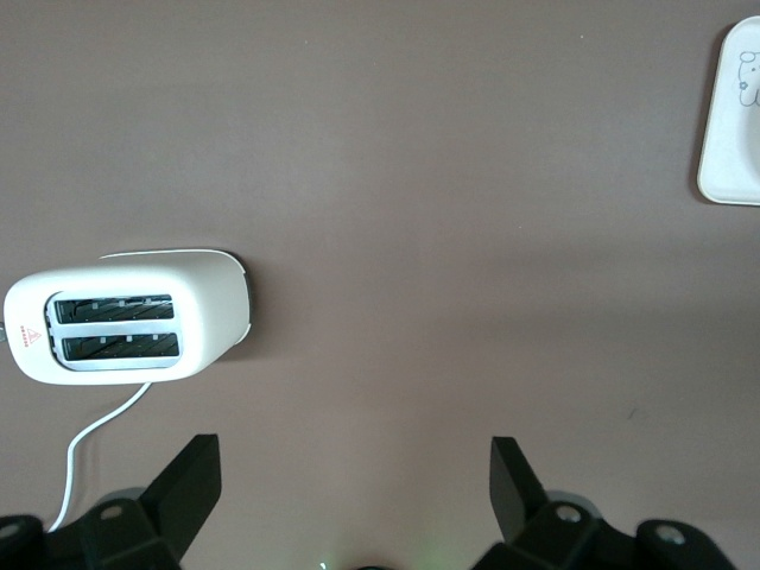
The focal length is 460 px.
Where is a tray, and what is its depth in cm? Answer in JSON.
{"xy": [730, 132], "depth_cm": 58.2}
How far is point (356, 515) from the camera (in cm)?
70.1
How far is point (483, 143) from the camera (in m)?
0.60
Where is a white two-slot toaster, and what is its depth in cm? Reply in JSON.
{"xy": [132, 314], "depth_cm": 51.9}
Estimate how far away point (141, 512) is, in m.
0.11
